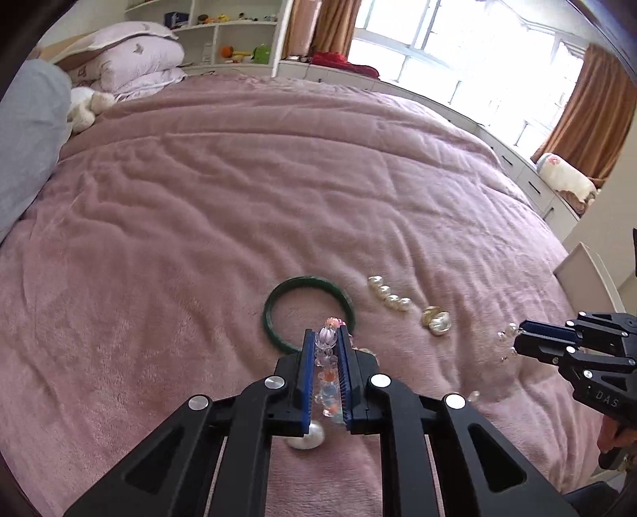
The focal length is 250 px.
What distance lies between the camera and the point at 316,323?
193 millimetres

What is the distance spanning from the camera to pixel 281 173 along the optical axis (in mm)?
324

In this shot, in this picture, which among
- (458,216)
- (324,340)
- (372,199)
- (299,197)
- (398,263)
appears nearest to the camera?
(324,340)

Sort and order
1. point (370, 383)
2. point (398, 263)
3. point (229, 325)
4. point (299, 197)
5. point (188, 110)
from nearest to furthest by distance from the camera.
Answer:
1. point (370, 383)
2. point (229, 325)
3. point (398, 263)
4. point (299, 197)
5. point (188, 110)

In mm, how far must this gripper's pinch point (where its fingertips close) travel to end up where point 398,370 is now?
86

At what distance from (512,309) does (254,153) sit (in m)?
0.441

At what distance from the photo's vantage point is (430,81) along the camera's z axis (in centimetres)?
176.5

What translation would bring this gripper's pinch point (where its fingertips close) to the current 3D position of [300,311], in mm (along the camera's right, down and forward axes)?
(-16, -5, 66)

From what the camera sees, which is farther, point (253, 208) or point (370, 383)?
point (253, 208)

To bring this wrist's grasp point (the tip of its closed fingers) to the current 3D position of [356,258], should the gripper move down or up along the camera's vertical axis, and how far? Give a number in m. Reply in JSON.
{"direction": "up", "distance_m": 0.051}

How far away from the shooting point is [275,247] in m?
0.235

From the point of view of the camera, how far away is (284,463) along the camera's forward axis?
4.67 inches

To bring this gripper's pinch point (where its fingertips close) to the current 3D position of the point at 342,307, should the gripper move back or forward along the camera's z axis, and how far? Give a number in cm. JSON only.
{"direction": "forward", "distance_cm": 7.5}

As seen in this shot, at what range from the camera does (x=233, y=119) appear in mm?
417

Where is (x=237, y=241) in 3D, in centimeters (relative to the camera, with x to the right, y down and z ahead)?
(-8.3, -3.3, 23.3)

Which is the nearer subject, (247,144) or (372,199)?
(372,199)

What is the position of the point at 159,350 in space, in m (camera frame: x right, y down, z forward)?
(-0.120, 0.056, 0.146)

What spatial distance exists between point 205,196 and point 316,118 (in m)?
0.339

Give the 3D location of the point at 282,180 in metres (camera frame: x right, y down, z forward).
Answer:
(-0.052, -0.128, 0.314)

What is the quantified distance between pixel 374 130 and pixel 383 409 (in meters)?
0.573

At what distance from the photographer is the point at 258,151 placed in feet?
1.167

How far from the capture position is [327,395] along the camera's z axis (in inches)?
4.50

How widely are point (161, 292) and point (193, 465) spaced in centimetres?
17.3

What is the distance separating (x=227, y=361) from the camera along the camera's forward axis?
15.7 cm

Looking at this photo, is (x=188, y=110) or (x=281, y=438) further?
(x=188, y=110)

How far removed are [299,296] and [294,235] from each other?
0.240ft

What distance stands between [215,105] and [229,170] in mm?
328
